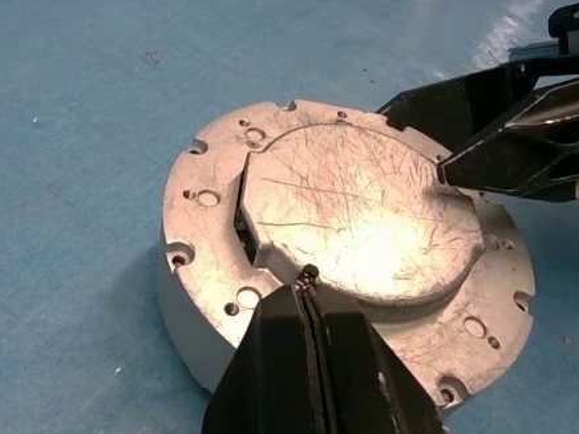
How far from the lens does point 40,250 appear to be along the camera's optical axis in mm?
144

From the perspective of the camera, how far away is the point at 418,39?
0.324 m

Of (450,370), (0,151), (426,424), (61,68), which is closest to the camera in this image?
(426,424)

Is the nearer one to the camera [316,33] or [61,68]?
[61,68]

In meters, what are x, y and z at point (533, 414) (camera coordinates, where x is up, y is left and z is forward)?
(-0.058, -0.071, 0.156)

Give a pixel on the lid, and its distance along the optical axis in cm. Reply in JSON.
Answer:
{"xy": [357, 214], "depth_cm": 12.2}

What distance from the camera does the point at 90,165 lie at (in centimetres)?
17.2

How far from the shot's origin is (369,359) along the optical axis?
73 mm

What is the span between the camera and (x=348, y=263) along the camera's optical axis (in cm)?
11.2

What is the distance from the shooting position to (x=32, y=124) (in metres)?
0.178

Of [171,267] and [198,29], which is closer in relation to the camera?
[171,267]

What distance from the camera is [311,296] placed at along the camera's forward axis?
0.093 m

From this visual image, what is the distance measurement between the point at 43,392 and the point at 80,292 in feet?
0.096

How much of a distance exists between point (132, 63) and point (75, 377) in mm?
144

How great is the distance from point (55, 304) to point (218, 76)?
0.136m

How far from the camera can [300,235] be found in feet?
0.371

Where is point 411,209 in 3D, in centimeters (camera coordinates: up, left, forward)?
(0.2, -2.9, 12.7)
